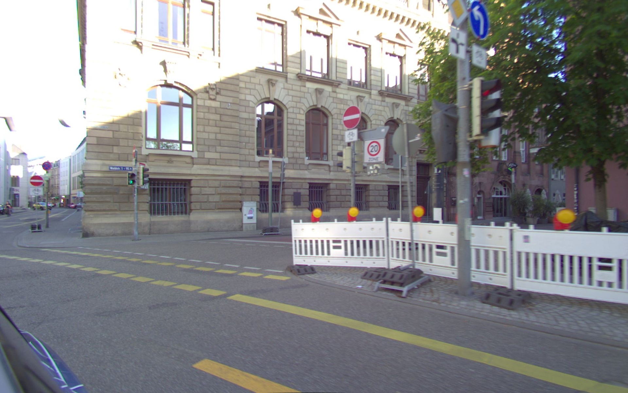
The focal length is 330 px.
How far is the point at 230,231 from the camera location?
17.4m

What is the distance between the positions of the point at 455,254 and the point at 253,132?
13296mm

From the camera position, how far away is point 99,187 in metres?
15.0

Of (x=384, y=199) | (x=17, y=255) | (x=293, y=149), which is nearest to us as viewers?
(x=17, y=255)

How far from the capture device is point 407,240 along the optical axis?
615 centimetres

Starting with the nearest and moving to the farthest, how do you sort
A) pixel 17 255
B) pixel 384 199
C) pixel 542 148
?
pixel 542 148
pixel 17 255
pixel 384 199

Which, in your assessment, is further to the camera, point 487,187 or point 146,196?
point 487,187

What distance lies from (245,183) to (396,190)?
11889mm

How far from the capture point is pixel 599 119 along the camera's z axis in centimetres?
649

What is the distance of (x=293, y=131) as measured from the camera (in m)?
20.1

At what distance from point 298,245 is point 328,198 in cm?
1005

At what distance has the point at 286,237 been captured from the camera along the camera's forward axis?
1549 cm

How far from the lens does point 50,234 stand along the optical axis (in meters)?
15.4

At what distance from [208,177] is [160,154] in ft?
8.40

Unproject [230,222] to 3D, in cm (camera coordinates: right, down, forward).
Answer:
(-429, 143, 1785)

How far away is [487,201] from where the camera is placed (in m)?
29.1

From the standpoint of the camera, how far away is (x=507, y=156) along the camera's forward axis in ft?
103

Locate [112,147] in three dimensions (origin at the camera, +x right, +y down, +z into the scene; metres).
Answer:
(-9.26, -2.18, 15.38)

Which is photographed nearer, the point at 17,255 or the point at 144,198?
the point at 17,255

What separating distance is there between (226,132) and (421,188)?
1616 cm

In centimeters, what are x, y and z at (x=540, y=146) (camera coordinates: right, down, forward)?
(549, -113, 773)

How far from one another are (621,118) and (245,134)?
619 inches

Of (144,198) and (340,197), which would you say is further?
(340,197)
